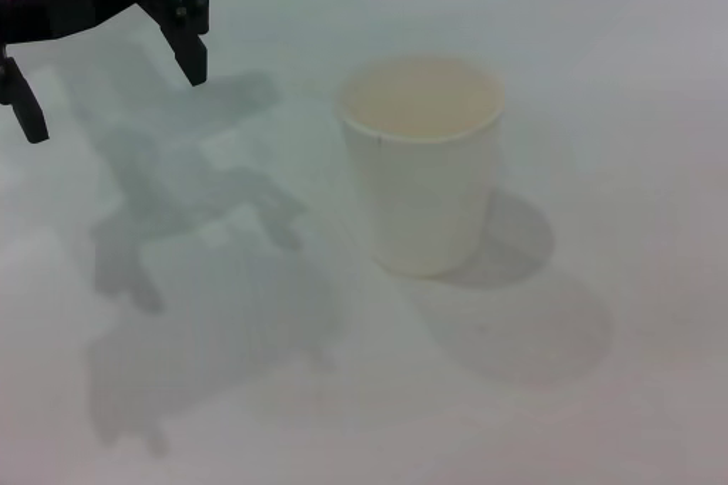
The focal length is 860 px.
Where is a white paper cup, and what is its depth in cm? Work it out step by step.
Pixel: (421, 115)
Opposite edges: (409, 58), (459, 264)
Span in the image = √((459 − 409)² + (264 − 58)²) = 212 px
Physical span ≈ 9.7 cm
Depth = focal length × physical span / span in the image = 860 × 9.7 / 212 = 39.3 cm
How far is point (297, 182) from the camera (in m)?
0.466
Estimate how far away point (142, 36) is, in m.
0.628
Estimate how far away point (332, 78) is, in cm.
55.3
